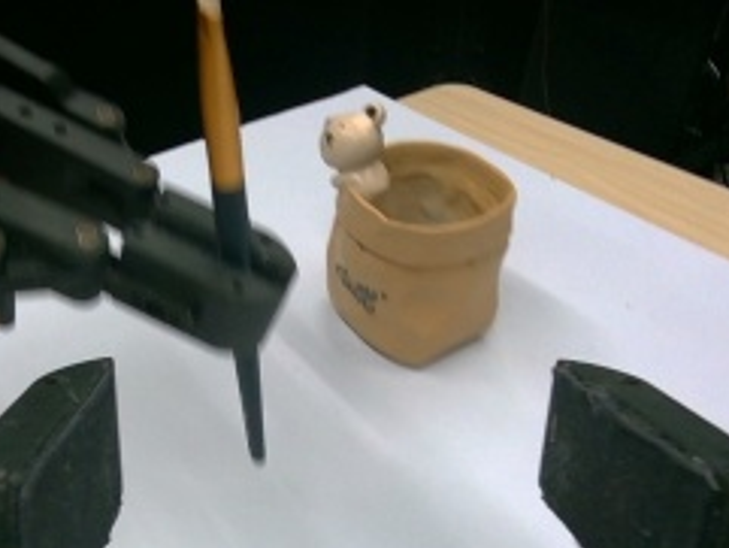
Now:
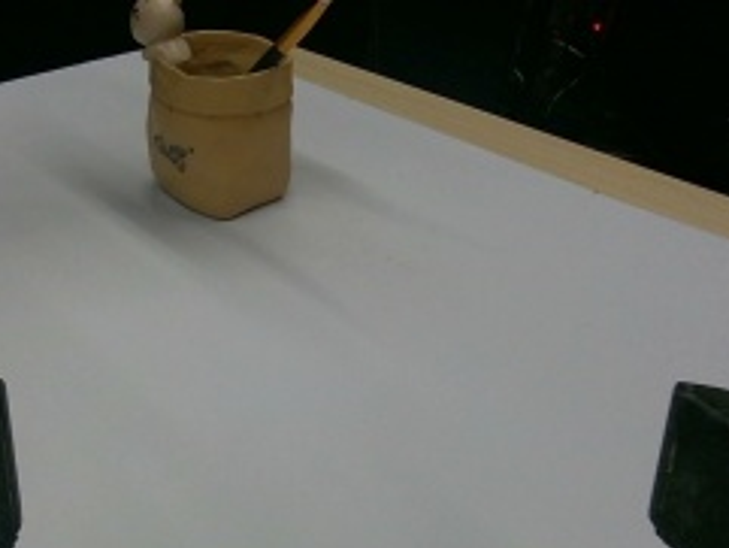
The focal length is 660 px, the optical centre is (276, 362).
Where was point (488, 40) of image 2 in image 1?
[680, 31]
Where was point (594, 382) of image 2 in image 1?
out of view
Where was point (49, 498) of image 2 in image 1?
out of view
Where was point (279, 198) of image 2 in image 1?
[479, 337]
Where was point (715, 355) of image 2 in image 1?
out of view
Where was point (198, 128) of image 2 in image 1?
[394, 276]
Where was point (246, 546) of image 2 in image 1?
out of view
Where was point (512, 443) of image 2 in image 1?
out of view
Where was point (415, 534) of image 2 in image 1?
out of view
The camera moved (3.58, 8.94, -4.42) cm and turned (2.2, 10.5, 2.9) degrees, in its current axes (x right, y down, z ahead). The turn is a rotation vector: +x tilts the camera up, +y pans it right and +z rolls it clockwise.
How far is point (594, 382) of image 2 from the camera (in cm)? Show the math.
In image 1: out of view, so can't triangulate
Depth ≈ 26.1 cm
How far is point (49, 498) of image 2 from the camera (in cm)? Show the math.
In image 1: out of view, so can't triangulate
Depth ≈ 22.1 cm
